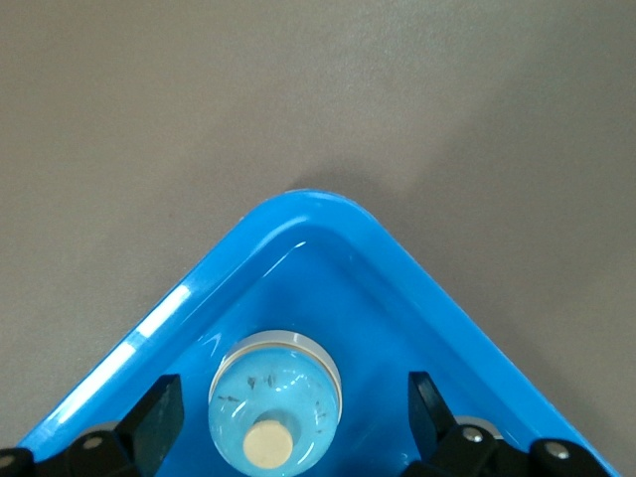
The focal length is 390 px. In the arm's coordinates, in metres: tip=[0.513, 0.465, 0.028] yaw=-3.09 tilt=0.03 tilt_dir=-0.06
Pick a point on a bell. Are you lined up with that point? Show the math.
Bell: pixel (274, 401)
Going straight down, the gripper lands at: (294, 380)
Gap right in the image ≈ -0.007 m
Gap up in the image ≈ -0.006 m
Image right, in the arm's axes = (cos(yaw), sin(yaw)) = (cos(-3.09), sin(-3.09)) = (-0.999, -0.052)
Image up, in the arm's axes = (-sin(yaw), cos(yaw)) = (0.052, -0.999)
Move = gap right · image right + gap up · image up = -0.007 · (-0.999, -0.052) + (-0.006) · (0.052, -0.999) = (0.007, 0.006) m
New position = tip + move = (0.513, 0.465) + (0.007, 0.006) = (0.520, 0.471) m
Distance to move = √(0.007² + 0.006²) = 0.009 m
Lined up (within 0.02 m)? 0.009 < 0.02, so yes
